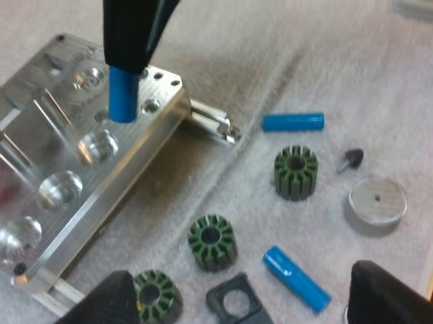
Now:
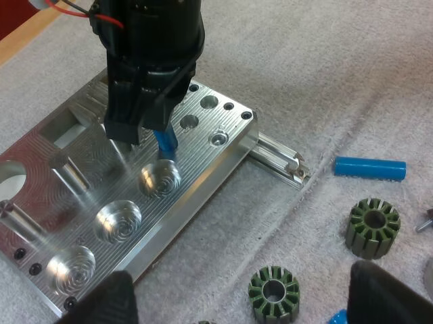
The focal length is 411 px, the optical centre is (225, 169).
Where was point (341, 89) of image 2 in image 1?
[265, 54]
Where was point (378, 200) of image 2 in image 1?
[298, 147]
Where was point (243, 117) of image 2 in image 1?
[172, 85]
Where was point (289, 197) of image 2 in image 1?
[224, 157]
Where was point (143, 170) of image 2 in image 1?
[81, 142]
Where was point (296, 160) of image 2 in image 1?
[227, 121]
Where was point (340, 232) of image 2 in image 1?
[271, 181]
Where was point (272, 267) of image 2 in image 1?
[209, 216]
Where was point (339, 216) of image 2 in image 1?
[269, 167]
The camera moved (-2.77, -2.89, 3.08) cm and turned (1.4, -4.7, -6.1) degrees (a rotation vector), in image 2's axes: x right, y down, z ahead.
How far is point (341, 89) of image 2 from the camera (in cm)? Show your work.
In image 1: (265, 54)
Lens distortion: small
With the camera's turn undone = (265, 54) rotated by (-1.4, 4.7, 6.1) degrees = (311, 70)
Parallax in x = 311 - 341 = -30 px
Pixels from centre = 311 - 225 = 86 px
Depth = (focal length × move right - pixels from centre × move ahead) / parallax = (411 × (-2.77) - 86 × 3.08) / (-30) = (-1138.47 - 264.88) / (-30) = -1403.35 / (-30) = 46.8 cm
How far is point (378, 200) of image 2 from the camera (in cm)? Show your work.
In image 1: (298, 147)
Lens distortion: small
With the camera's turn undone = (298, 147) rotated by (-1.4, 4.7, 6.1) degrees = (335, 167)
Parallax in x = 335 - 378 = -43 px
Pixels from centre = 335 - 225 = 110 px
Depth = (focal length × move right - pixels from centre × move ahead) / parallax = (411 × (-2.77) - 110 × 3.08) / (-43) = (-1138.47 - 338.8) / (-43) = -1477.27 / (-43) = 34.4 cm
